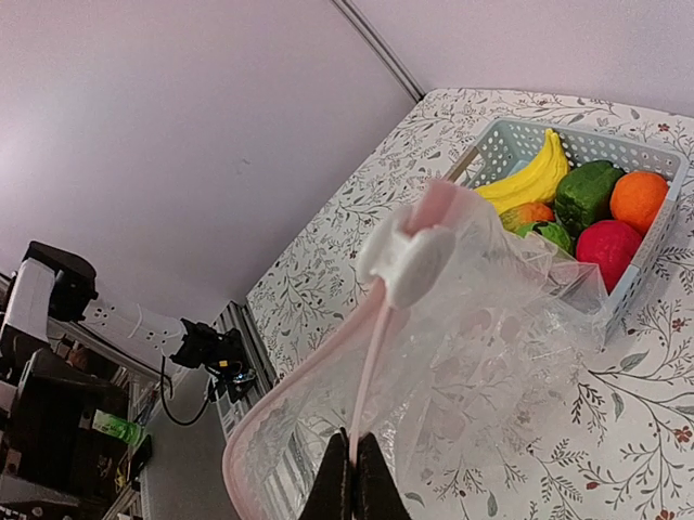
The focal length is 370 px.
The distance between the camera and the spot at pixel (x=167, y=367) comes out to 88.5 centimetres.
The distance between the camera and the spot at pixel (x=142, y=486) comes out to 69.8 centimetres.
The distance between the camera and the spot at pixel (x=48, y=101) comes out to 55.4 centimetres.
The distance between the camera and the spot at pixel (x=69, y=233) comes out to 67.1 centimetres.
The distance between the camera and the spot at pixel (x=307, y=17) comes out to 74.3 centimetres.
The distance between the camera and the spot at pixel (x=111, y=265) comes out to 74.0 centimetres.
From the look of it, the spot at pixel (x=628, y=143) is 30.7 centimetres from the camera.
